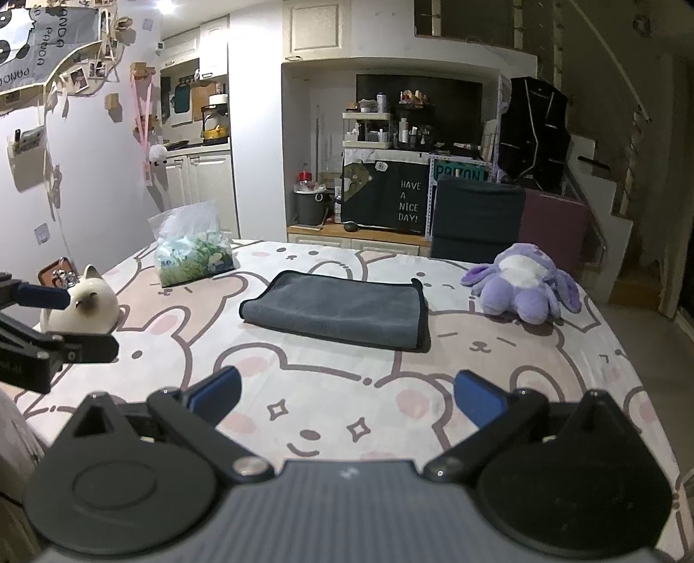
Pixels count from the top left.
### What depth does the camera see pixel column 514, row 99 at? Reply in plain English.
By my estimate, pixel column 514, row 99 is 1.62 metres from the camera.

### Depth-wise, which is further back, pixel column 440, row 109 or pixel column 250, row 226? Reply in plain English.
Of pixel column 440, row 109 and pixel column 250, row 226, the more distant from the viewpoint is pixel column 250, row 226.

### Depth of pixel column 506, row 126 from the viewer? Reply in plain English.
Pixel column 506, row 126 is at a depth of 1.72 metres.

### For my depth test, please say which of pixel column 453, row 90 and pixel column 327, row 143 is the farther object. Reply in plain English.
From the camera's viewpoint, the farther of pixel column 453, row 90 and pixel column 327, row 143 is pixel column 327, row 143.

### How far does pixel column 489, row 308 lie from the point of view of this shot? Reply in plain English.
From the lens, pixel column 489, row 308 is about 0.54 metres away.

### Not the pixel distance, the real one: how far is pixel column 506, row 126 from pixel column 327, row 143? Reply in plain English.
As the crow flies, pixel column 506, row 126 to pixel column 327, row 143 is 1.42 metres.

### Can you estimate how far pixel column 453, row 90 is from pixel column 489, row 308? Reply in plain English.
The 3D distance between pixel column 489, row 308 and pixel column 453, row 90 comes to 2.22 metres.

